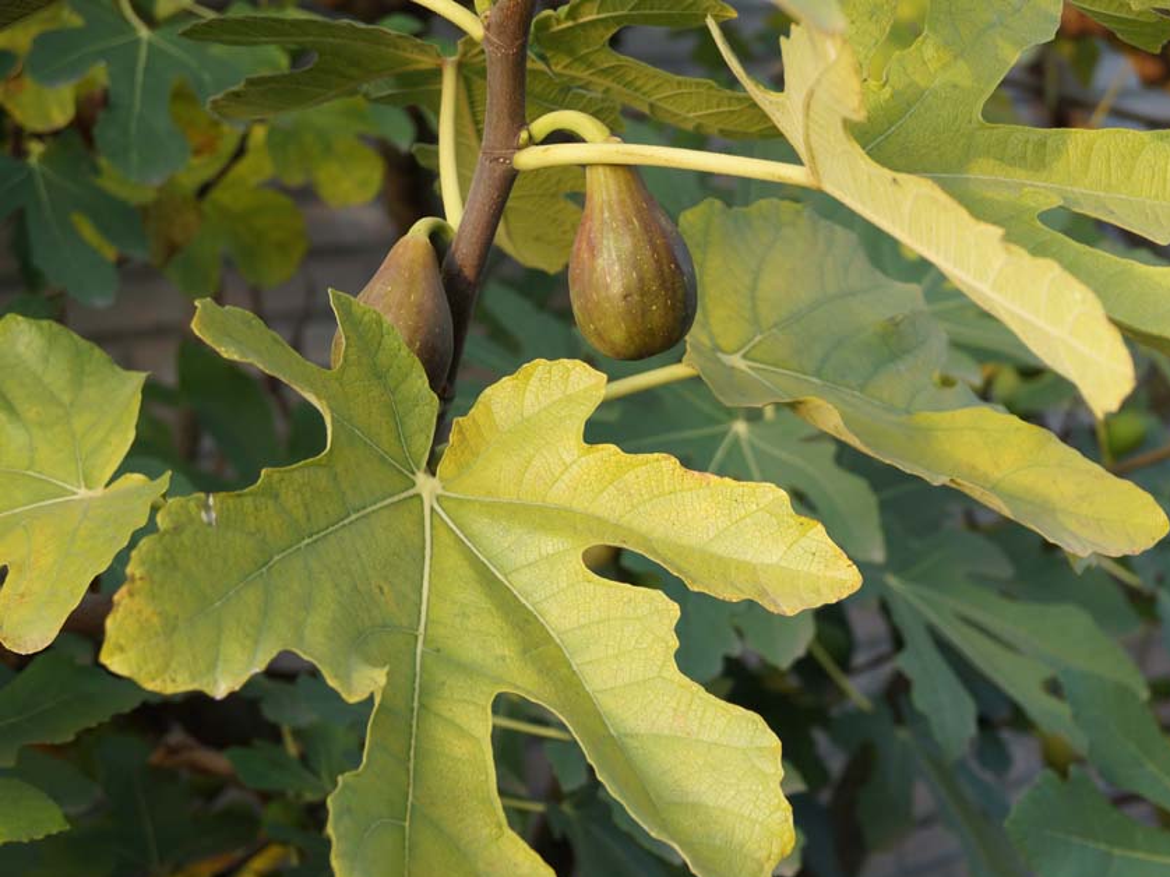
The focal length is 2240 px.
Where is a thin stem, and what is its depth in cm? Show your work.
Position in the image: (662, 158)
Edges: (514, 154), (813, 175)
Size in pixels = √((813 - 514)² + (175 - 154)²) = 300 px
Real size ≈ 7.6 cm
Depth = focal length × real size / size in pixels = 2240 × 7.6 / 300 = 56.7 cm
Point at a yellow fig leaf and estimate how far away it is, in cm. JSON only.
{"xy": [472, 643], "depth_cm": 57.0}
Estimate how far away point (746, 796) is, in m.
0.54
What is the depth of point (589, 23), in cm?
62.7
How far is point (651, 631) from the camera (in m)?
0.56
